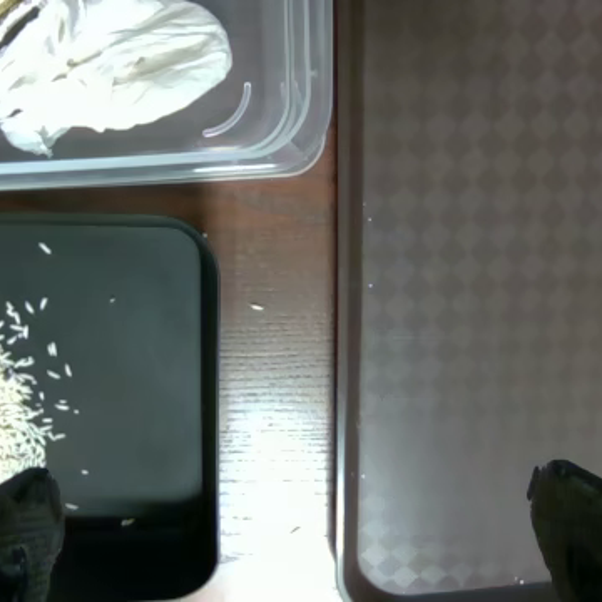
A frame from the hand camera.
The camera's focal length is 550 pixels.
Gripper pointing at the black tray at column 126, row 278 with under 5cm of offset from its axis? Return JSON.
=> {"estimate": false}
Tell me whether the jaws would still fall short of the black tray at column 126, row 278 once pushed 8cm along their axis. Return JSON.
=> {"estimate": true}
